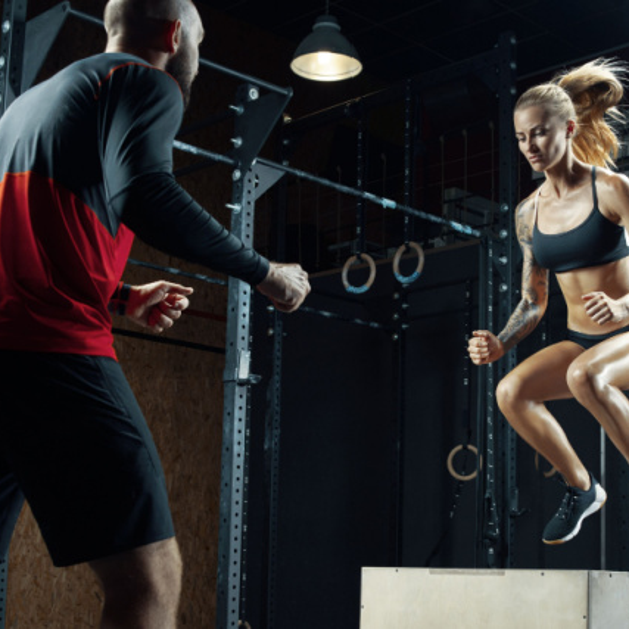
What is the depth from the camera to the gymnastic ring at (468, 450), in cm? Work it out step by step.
Edges: (462, 443), (462, 481)
Physical size across the view ≈ 20.0 cm
Size in the image = 481 - 443 = 38 px
Focal length ≈ 1070 px
Distance = focal length * physical size / size in the image = 1070 * 20.0 / 38 = 563.2 cm
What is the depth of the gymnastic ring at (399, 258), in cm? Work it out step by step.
Edges: (408, 241), (408, 286)
Physical size across the view ≈ 21.4 cm
Size in the image = 286 - 241 = 45 px
Distance = focal length * physical size / size in the image = 1070 * 21.4 / 45 = 508.8 cm
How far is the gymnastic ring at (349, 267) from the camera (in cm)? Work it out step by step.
Edges: (358, 253), (358, 294)
Physical size across the view ≈ 20.2 cm
Size in the image = 294 - 253 = 41 px
Distance = focal length * physical size / size in the image = 1070 * 20.2 / 41 = 527.2 cm
